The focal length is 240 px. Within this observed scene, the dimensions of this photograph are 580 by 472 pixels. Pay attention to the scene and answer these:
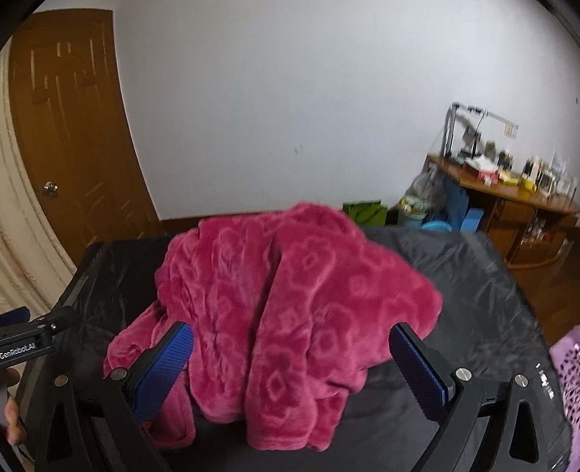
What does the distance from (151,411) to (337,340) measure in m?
0.207

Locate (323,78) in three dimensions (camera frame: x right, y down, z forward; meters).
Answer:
(0.197, -0.934, 1.180)

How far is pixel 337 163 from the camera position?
4.971 feet

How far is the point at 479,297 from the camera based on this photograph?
0.353 m

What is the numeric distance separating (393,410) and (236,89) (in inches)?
62.07

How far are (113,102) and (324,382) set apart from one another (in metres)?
1.886

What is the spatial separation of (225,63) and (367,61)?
2.772 feet

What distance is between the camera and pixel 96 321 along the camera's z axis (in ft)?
1.172

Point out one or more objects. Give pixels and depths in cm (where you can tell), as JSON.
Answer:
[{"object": "white wall", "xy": [286, 98], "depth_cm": 126.9}, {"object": "cluttered wooden desk", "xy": [518, 206]}, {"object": "lilac patterned cloth", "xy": [574, 372]}, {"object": "crumpled magenta fleece garment", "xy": [286, 310], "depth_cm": 25.1}, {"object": "brown door", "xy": [74, 136]}]

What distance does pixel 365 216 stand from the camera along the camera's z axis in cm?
159.6

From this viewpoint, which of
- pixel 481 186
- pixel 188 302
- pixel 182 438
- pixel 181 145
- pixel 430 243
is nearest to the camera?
pixel 182 438

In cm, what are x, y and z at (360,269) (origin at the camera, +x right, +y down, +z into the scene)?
(8.5, 3.9, 27.7)

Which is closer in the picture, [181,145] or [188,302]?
[188,302]

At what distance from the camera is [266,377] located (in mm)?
218

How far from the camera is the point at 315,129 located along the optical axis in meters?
1.388

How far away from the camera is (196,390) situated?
0.725 ft

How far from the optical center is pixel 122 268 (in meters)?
0.483

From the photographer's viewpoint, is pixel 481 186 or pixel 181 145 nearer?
pixel 481 186
